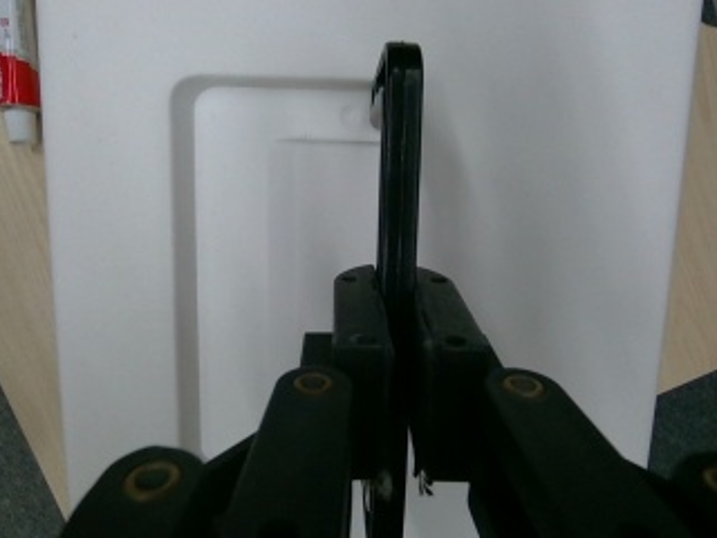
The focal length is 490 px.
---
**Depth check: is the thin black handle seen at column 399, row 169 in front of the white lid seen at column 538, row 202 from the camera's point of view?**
yes

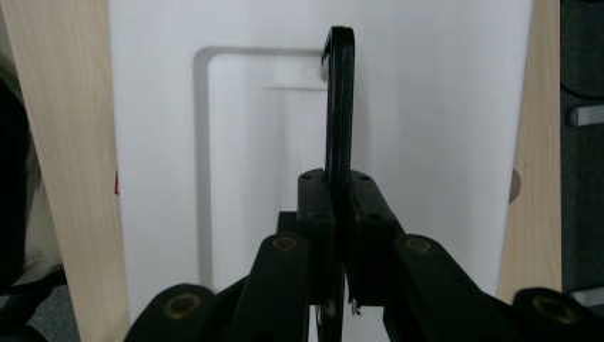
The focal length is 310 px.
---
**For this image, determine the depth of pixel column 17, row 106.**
36.3 centimeters

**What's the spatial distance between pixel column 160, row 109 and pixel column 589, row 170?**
155.0 centimeters

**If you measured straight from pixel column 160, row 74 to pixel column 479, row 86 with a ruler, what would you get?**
16.9 centimeters

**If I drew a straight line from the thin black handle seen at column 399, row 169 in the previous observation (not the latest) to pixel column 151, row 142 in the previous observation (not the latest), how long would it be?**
10.1 centimeters

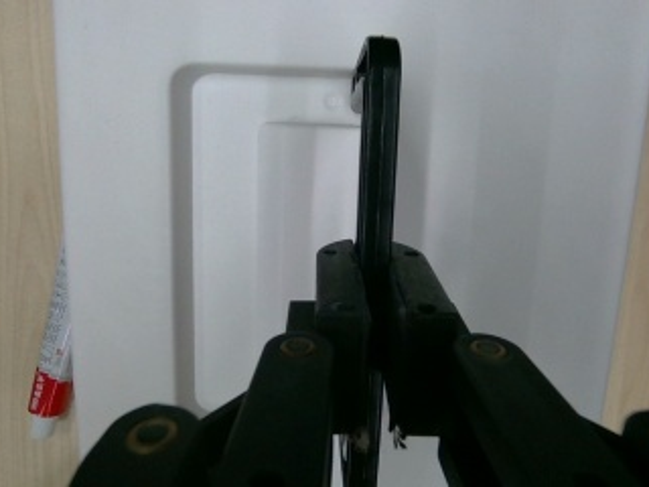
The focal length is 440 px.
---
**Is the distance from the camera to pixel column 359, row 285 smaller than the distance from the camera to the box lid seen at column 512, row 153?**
yes

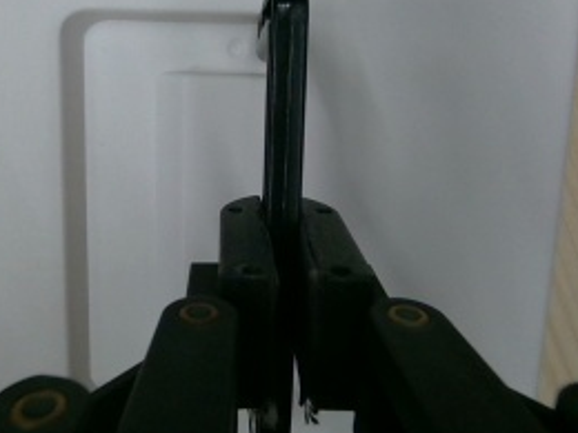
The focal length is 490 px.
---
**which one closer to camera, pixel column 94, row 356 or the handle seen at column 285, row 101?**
the handle seen at column 285, row 101

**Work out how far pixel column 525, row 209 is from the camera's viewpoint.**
20.6 centimeters

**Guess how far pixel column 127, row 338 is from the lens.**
18.9 centimeters

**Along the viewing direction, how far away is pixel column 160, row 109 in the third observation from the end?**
16.5 centimeters

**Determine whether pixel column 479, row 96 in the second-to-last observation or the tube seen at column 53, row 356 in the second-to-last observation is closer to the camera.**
pixel column 479, row 96 in the second-to-last observation

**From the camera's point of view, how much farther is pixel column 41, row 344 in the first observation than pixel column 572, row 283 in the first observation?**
10.7 centimeters

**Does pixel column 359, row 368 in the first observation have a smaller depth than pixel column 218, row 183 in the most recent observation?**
yes

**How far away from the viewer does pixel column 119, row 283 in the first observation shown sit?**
16.3 centimeters

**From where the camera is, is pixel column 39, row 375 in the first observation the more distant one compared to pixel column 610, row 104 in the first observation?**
yes

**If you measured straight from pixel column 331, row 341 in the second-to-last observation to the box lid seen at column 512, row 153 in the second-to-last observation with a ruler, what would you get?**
12.9 centimeters

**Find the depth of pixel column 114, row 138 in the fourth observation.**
17.7 centimeters

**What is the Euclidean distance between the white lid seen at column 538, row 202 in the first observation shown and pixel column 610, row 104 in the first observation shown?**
3.8 centimeters

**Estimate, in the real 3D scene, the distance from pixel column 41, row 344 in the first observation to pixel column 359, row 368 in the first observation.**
27.7 centimeters

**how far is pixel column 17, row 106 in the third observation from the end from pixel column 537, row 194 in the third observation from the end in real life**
65.8 centimeters

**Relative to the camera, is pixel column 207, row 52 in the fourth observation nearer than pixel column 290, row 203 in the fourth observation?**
no

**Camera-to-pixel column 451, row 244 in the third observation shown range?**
17.6 centimeters

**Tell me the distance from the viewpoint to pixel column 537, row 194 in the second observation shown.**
40.8 centimeters

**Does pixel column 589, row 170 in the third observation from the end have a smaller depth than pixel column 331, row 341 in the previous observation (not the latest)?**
no

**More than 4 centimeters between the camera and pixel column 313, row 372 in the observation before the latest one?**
yes

